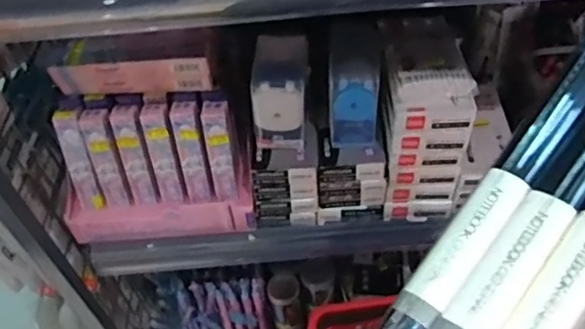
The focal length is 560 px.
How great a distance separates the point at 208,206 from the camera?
2.075ft

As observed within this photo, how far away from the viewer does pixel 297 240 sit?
681mm

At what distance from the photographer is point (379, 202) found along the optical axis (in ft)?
2.106

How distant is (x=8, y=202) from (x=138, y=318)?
0.430 metres

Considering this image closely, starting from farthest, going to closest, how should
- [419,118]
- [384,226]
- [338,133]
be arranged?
[384,226] > [338,133] > [419,118]

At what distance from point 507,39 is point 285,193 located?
1.132 feet

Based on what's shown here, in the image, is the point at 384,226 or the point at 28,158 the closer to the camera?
the point at 28,158

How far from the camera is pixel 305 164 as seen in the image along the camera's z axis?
601 millimetres

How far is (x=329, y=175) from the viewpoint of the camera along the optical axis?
0.607 m

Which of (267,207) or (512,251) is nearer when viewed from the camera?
(512,251)

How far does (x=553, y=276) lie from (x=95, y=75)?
0.481m

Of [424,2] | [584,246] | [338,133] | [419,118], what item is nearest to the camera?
[584,246]

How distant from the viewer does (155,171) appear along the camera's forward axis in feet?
2.013

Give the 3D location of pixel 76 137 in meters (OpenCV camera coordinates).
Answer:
(-0.225, -0.029, 0.584)

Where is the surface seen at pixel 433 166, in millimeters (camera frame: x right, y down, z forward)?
(151, 2, 601)

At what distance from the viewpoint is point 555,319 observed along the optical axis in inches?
7.67

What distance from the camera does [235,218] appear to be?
0.645m

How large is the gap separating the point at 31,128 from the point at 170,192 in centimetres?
19.3

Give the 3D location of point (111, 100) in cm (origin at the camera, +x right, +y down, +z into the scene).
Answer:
(-19.3, -6.8, 59.9)

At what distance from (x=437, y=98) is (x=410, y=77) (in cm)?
3.4

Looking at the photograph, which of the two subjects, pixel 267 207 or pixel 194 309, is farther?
pixel 194 309

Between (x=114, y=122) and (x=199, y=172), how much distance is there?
0.341 ft

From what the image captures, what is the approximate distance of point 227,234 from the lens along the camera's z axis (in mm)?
660
